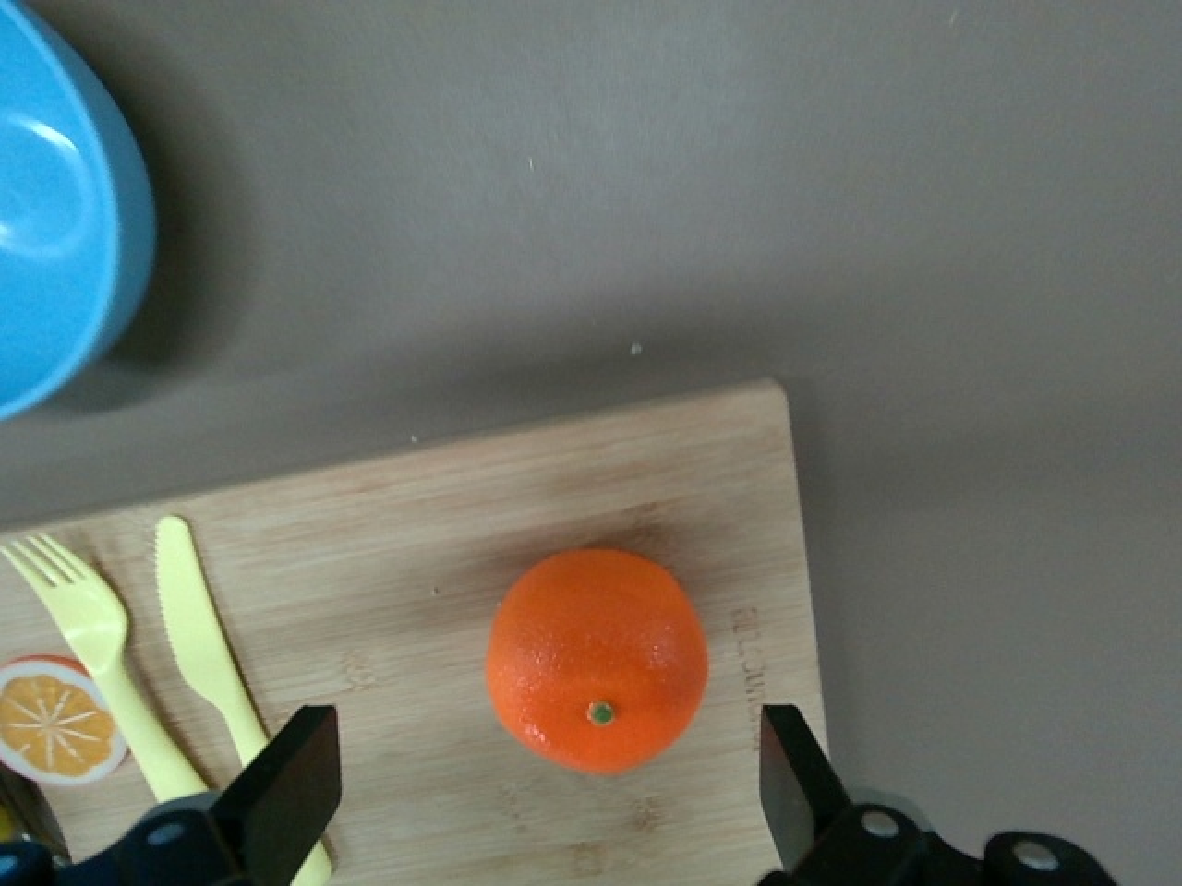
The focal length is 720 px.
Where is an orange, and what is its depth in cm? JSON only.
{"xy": [595, 659], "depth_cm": 22.0}
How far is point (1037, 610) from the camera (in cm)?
29.2
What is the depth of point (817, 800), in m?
0.114
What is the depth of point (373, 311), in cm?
25.3
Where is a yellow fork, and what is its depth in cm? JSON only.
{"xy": [84, 630], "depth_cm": 26.7}
